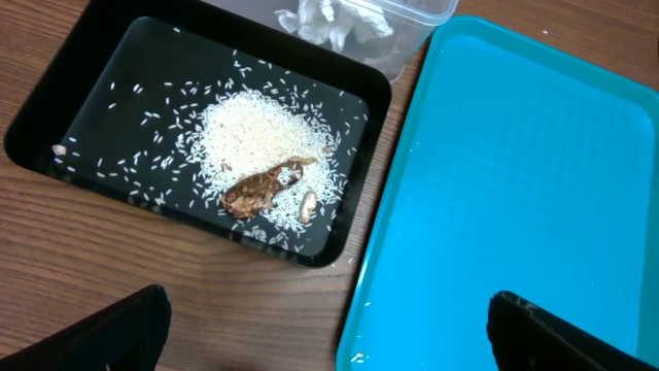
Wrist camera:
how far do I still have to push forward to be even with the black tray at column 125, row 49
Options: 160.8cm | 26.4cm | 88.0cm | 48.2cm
26.4cm
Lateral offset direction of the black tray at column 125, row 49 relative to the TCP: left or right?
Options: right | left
left
